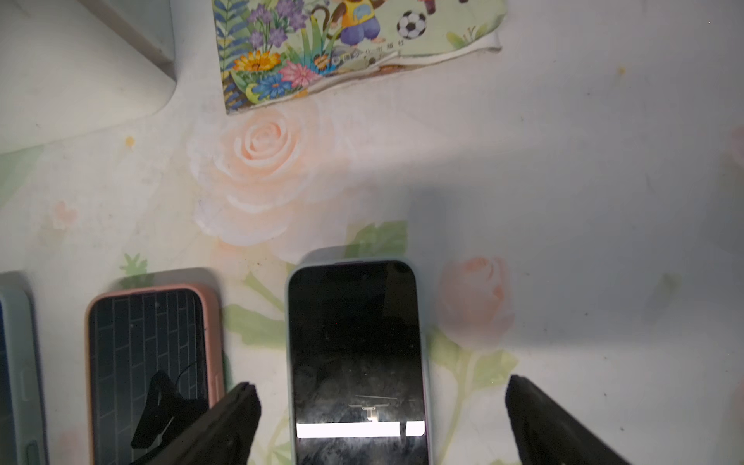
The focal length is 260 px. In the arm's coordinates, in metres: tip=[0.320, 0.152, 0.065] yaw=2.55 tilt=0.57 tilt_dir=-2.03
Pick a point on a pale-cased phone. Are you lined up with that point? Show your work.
Pale-cased phone: pixel (356, 354)
Going straight down, the gripper lands at: (384, 351)
Offset right in the image: about -0.015 m
Offset up in the image: about -0.001 m
Image right, in the arm's axes = (cos(yaw), sin(yaw)) = (cos(2.55), sin(2.55)) = (-0.830, 0.558)
Image up, in the arm's axes = (-sin(yaw), cos(yaw)) = (-0.558, -0.830)
Move = offset right * image right + offset up * image up = -0.015 * (-0.830, 0.558) + (-0.001) * (-0.558, -0.830) = (0.013, -0.008) m
Target = tip + move = (0.320, 0.152) + (0.013, -0.008) = (0.333, 0.144) m
Length of the move = sqrt(0.013^2 + (-0.008)^2) = 0.015 m
Lined up (within 0.02 m)? 0.015 < 0.02, so yes
